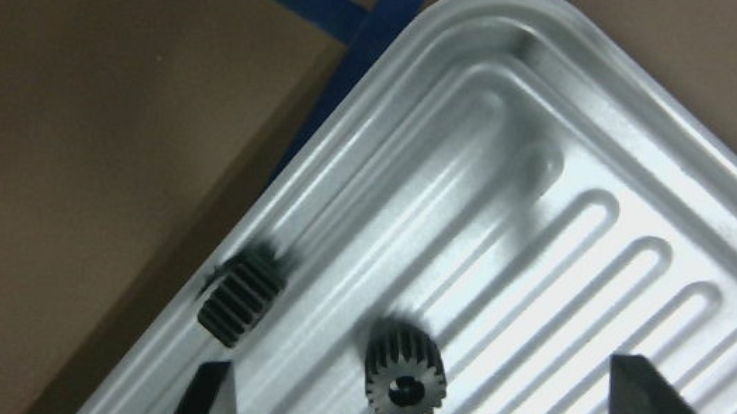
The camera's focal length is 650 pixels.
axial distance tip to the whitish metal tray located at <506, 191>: 0.014 m.
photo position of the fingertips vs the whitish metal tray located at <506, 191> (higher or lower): Lower.
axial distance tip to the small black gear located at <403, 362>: 0.008 m.
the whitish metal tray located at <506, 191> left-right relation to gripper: Right.
